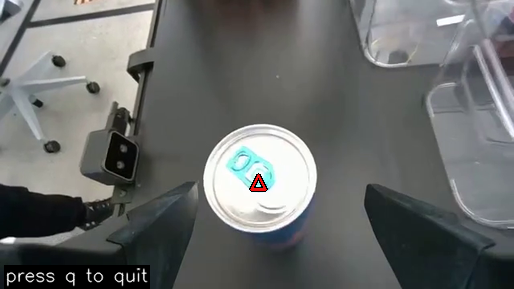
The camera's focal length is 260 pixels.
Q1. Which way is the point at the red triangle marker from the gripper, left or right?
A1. left

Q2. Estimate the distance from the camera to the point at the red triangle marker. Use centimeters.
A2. 12.2cm

